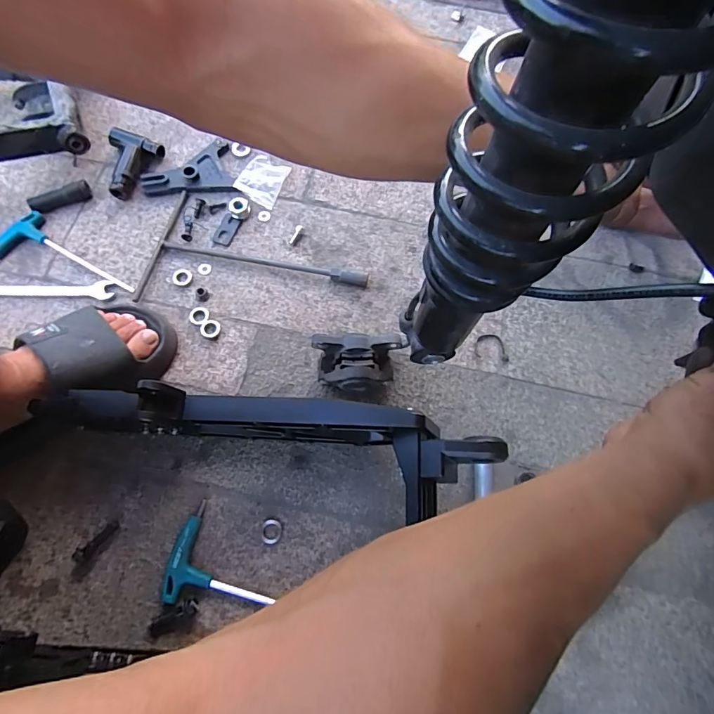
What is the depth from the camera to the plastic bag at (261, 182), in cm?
63.9
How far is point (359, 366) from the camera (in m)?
0.490
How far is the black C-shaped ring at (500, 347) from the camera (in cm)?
56.0
